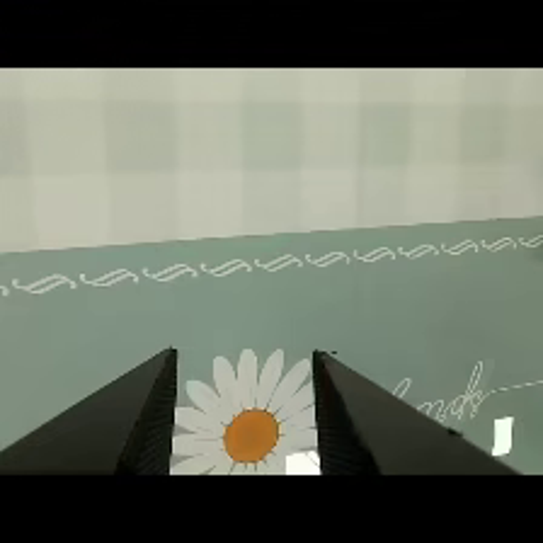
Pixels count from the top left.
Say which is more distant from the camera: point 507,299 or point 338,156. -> point 507,299
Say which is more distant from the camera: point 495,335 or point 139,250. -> point 495,335
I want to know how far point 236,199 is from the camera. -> 13.6 inches
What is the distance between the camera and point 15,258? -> 12.1 inches
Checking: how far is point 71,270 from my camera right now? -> 12.6 inches
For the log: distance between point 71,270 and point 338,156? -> 6.8 inches
